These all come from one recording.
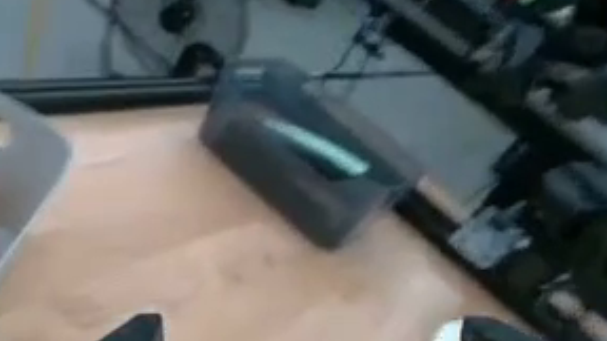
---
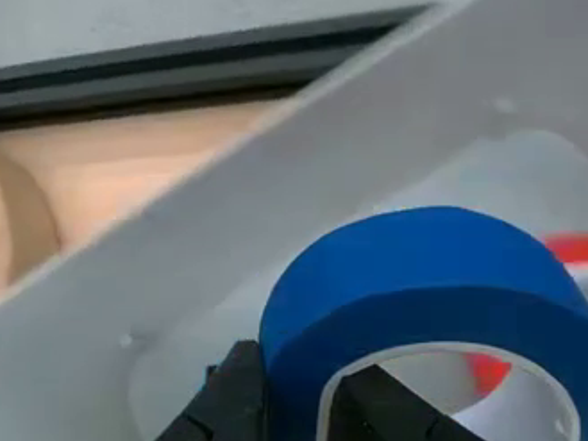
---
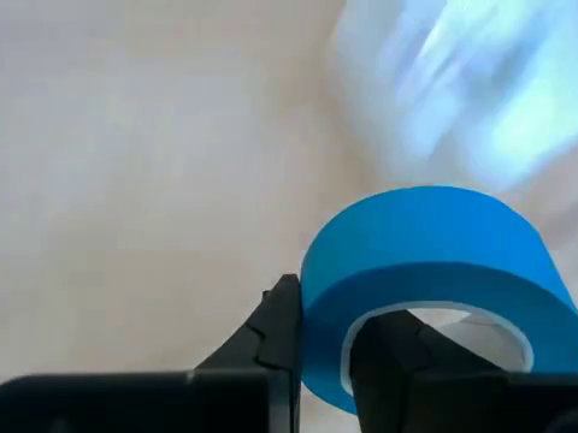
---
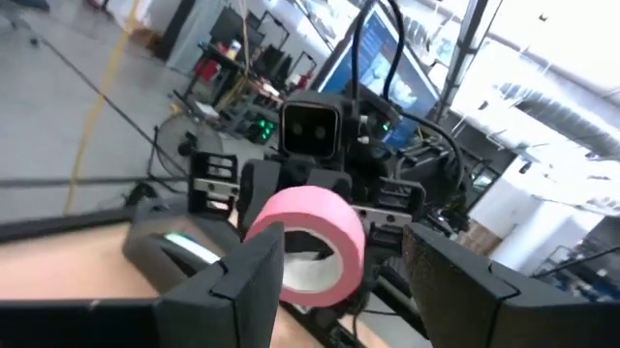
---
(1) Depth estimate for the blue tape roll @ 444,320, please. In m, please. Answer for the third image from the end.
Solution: 0.088 m
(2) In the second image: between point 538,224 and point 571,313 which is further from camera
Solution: Point 538,224
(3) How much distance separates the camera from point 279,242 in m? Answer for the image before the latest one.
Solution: 0.209 m
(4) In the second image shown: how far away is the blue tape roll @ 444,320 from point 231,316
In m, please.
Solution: 0.121 m
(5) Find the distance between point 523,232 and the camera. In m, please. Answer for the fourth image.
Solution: 4.498 m
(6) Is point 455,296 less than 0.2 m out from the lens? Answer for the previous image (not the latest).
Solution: Yes
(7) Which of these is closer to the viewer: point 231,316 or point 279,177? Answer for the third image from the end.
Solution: Point 279,177
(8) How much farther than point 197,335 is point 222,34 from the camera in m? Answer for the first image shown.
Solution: 2.297 m
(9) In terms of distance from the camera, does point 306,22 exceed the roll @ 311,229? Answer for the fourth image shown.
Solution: Yes
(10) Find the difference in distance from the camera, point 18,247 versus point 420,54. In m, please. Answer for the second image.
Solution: 0.050 m
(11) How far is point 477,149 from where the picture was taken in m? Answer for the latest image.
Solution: 4.645 m
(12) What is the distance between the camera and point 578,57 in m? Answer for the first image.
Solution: 0.548 m
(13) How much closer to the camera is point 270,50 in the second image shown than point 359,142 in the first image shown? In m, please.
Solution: 0.491 m
